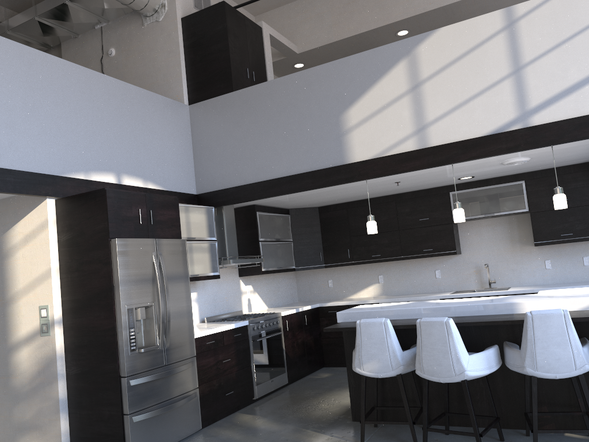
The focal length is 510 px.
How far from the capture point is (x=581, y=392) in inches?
145

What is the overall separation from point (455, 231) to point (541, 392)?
3159mm

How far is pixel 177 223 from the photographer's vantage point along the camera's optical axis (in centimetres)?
482

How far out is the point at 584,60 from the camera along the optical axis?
13.9 ft

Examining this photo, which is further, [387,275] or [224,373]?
[387,275]

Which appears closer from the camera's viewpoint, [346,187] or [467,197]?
[346,187]

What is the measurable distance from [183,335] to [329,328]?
1.35 m

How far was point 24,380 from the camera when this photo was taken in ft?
14.5

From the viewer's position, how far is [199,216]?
5559 millimetres

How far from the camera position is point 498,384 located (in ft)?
12.9

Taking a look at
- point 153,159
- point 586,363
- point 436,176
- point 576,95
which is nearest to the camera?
point 586,363

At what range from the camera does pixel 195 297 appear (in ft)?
19.2

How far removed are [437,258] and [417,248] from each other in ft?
1.33

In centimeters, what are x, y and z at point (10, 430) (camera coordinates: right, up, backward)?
(-250, -177, -448)

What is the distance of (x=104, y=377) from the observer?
13.3 ft

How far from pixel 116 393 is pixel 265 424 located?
4.63 feet

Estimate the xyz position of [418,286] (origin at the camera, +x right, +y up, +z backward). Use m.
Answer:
(1.74, -0.81, -7.16)

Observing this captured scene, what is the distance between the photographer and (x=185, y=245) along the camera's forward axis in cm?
479

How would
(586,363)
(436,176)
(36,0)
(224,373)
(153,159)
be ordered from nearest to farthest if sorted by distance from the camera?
(586,363), (224,373), (153,159), (436,176), (36,0)

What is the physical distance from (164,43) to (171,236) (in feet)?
9.70

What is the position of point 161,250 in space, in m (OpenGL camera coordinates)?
(-1.16, -0.19, -4.48)

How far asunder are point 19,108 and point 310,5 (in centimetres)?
481
